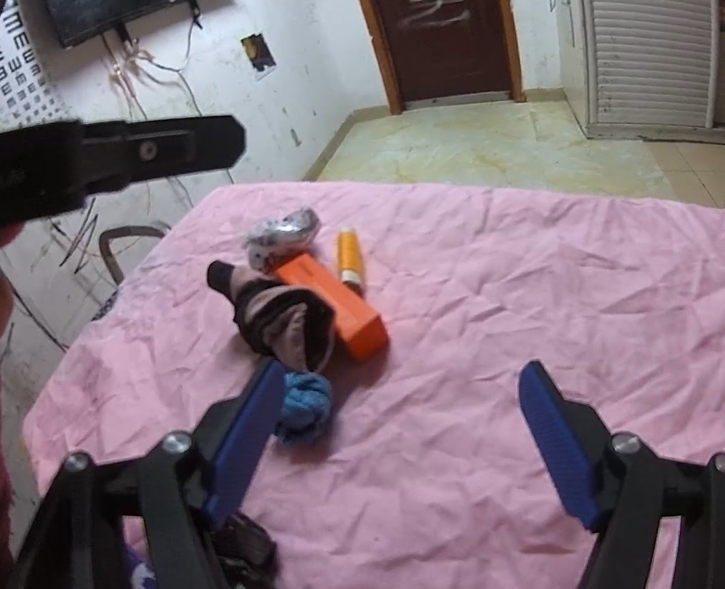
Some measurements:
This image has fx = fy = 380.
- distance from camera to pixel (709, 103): 46 inches
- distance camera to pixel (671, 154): 53 inches
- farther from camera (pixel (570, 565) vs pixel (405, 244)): pixel (405, 244)
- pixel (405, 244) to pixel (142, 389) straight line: 9 inches
